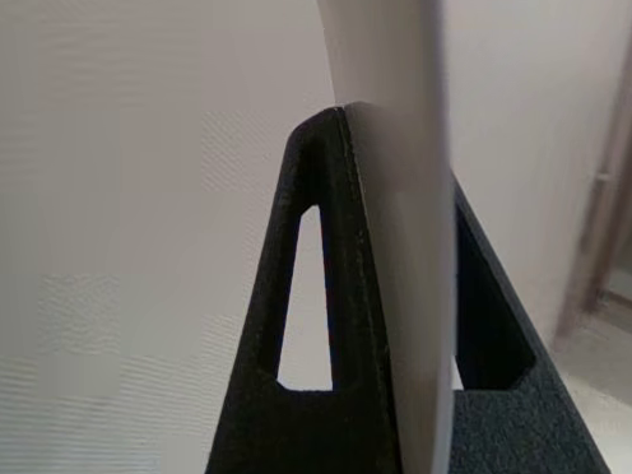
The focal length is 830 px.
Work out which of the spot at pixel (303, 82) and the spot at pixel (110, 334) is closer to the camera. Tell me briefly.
The spot at pixel (110, 334) is closer to the camera.
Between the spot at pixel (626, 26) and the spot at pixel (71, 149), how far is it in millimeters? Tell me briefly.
Looks like 787 millimeters.
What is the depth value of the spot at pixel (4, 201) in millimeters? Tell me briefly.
Estimated at 180 millimeters.
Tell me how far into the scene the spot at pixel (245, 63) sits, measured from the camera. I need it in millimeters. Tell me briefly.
I'd say 245 millimeters.
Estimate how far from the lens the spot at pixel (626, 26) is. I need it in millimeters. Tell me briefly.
It's roughly 855 millimeters from the lens.
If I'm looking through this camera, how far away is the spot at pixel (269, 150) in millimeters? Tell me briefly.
I'd say 273 millimeters.
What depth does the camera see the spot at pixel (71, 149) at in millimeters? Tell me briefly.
It's roughly 193 millimeters from the lens.
